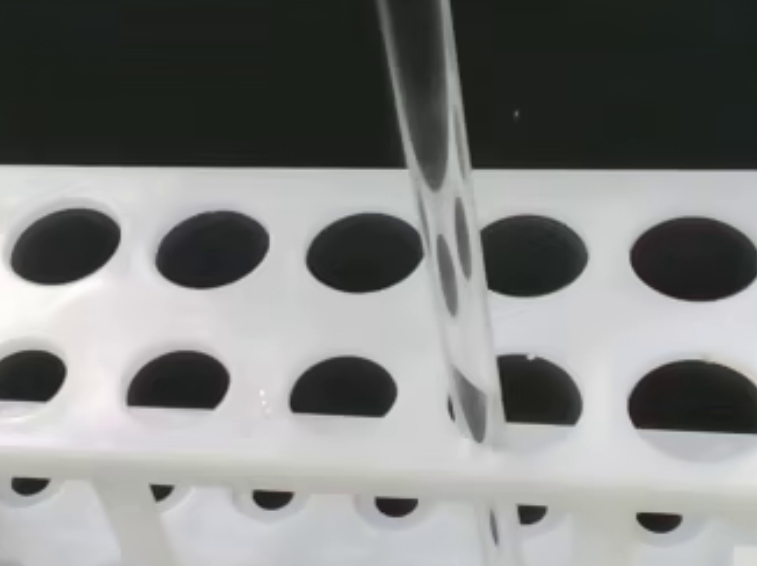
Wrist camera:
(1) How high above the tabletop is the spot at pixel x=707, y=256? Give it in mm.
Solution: 81
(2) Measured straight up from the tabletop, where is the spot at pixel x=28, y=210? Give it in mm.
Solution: 88
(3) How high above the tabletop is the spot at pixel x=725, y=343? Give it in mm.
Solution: 89
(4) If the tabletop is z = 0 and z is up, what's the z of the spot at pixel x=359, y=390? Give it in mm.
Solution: 81
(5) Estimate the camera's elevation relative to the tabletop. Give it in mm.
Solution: 275
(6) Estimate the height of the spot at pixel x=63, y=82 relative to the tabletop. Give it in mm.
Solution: 0
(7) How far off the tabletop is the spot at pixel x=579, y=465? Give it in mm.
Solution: 90
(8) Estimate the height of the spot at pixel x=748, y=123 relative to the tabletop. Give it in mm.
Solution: 0
